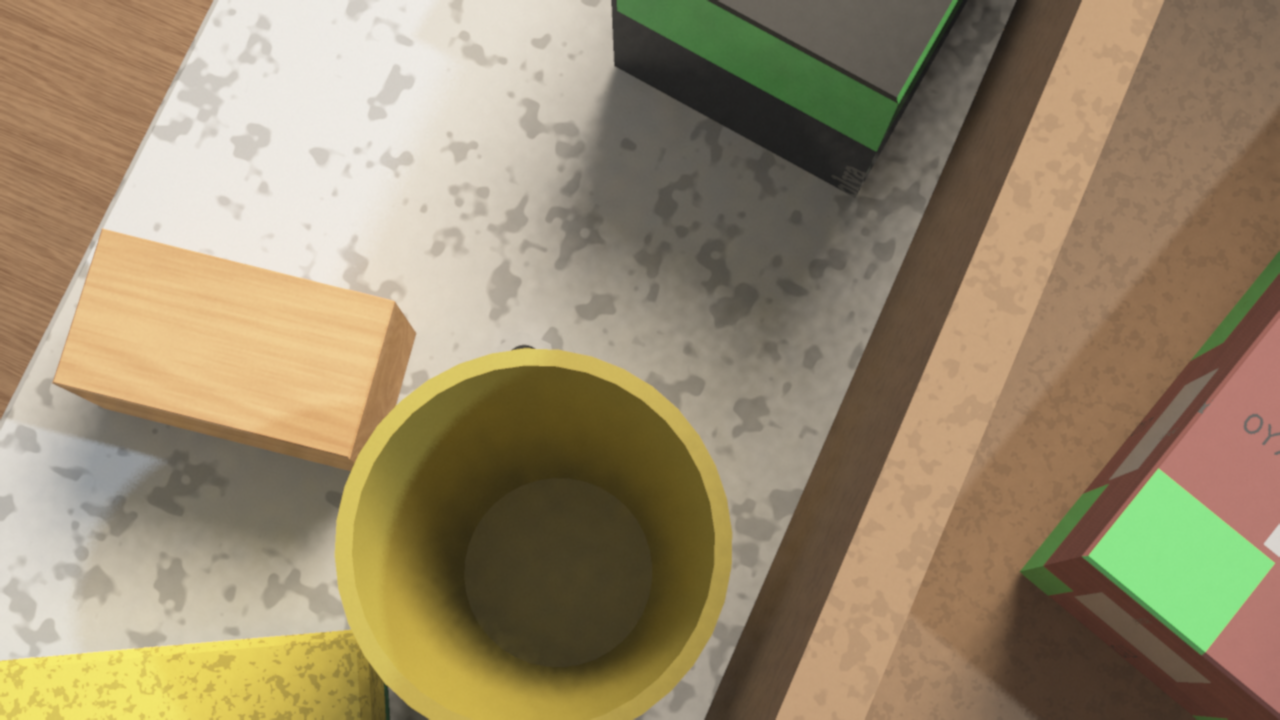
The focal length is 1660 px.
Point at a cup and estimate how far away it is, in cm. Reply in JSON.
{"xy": [533, 542], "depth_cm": 37.1}
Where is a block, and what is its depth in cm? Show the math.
Location: (234, 350)
Edge pixels: (214, 436), (257, 267)
Apparent span = sqrt((257 - 214)^2 + (436 - 267)^2) = 174 px
Physical span: about 3.7 cm
Depth = focal length * physical span / apparent span = 1660 * 3.7 / 174 = 35.3 cm
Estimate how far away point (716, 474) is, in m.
0.29
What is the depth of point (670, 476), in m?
0.31
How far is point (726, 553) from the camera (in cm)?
28.4
